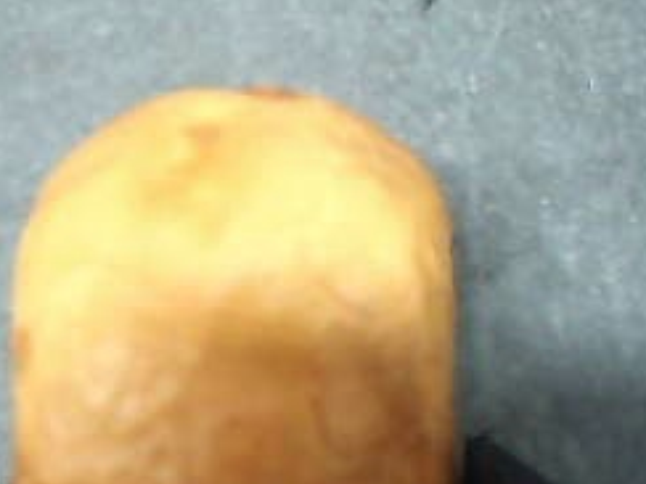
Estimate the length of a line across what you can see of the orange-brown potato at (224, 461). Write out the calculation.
Physical size ≈ 4.3 cm
Edge pixels: (11, 461), (456, 461)
Apparent size = 456 - 11 = 445 px
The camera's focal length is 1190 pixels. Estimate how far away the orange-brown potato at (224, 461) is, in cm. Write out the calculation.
Distance = focal length × physical size / apparent size = 1190 × 4.3 / 445 = 11.5 cm
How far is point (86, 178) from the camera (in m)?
0.121
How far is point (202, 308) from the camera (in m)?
0.111
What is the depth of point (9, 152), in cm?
15.5
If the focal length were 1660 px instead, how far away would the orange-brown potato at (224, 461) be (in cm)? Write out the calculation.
Distance = focal length × physical size / apparent size = 1660 × 4.3 / 445 = 16.0 cm
